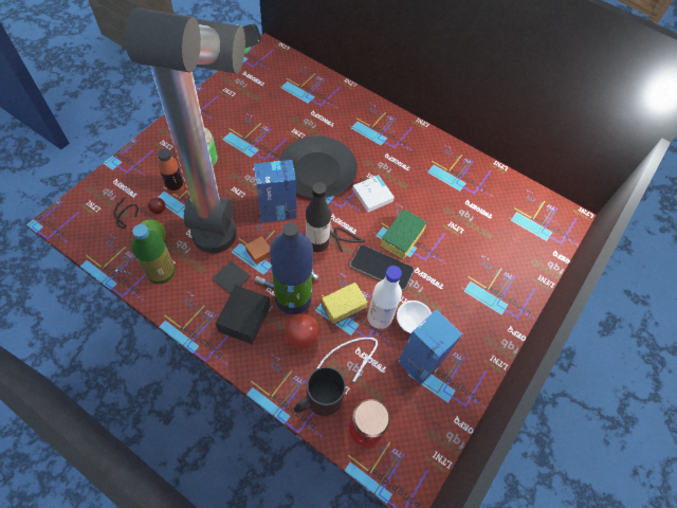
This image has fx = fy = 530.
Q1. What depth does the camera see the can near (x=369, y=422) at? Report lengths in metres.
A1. 1.04

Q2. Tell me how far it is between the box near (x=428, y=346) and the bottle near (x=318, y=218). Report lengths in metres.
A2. 0.39

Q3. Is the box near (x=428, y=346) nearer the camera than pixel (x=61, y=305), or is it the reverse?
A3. box near (x=428, y=346)

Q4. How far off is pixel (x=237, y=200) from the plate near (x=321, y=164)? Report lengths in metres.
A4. 0.25

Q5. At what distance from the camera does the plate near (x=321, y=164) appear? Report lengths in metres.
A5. 1.49

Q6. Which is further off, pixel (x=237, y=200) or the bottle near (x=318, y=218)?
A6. pixel (x=237, y=200)

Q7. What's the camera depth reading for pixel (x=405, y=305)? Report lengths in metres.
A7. 1.27

